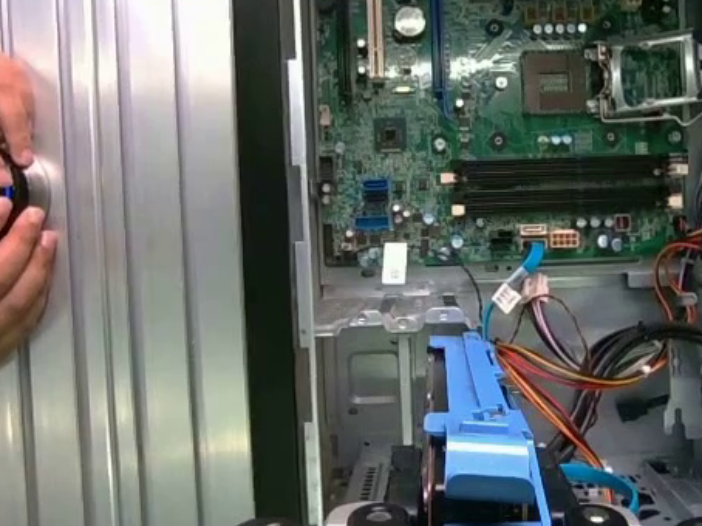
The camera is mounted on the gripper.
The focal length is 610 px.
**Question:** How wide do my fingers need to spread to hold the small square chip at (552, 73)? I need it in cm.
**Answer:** 4.1 cm.

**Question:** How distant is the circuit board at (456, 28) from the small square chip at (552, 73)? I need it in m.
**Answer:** 0.071 m.

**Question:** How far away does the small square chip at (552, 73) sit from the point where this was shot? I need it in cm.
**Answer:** 40.7 cm.

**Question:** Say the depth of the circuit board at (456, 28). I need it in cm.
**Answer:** 40.7 cm.

